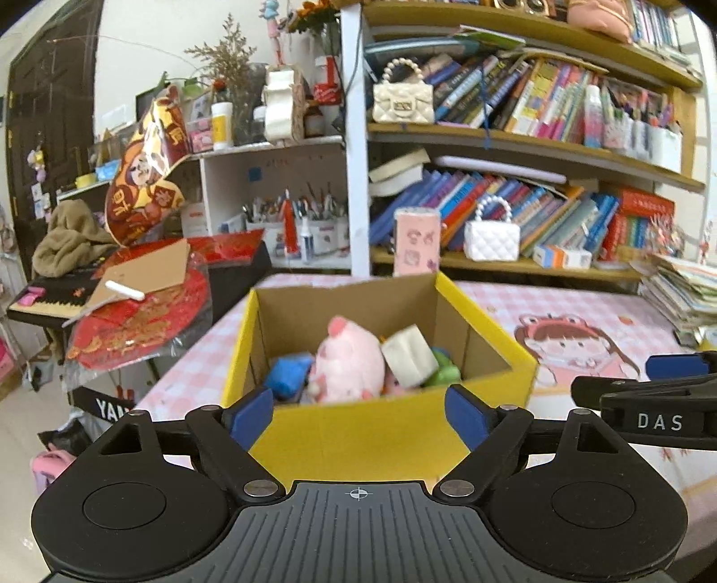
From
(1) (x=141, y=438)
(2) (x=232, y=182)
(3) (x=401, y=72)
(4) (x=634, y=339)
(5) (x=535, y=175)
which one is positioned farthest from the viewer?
(2) (x=232, y=182)

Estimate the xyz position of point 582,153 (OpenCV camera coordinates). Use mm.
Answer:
(488, -344, 560)

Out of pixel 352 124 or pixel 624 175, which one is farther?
pixel 624 175

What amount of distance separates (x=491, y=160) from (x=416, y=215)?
0.324 metres

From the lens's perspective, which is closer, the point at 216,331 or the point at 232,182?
the point at 216,331

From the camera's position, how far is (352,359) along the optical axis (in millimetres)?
309

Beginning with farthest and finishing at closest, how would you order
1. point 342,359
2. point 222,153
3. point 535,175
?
point 222,153
point 535,175
point 342,359

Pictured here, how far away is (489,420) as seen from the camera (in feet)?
0.327

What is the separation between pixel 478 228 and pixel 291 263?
455 mm

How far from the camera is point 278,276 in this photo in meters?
0.751

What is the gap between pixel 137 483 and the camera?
0.173ft

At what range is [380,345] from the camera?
0.340 m

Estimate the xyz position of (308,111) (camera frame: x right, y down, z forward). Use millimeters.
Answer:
(-123, -456, 673)

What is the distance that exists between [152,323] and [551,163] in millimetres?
948

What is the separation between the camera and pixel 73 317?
21.51 inches

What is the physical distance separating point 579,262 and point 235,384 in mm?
765

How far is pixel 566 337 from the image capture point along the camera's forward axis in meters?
0.481

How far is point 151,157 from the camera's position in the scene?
671 mm

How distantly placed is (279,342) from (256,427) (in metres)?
0.314

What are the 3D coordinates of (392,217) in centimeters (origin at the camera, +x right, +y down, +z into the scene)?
(7.2, -21.1, 75.2)

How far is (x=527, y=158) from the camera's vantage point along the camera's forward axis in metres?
0.679

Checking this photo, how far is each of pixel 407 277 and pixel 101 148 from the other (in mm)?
1300

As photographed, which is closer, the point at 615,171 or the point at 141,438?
the point at 141,438
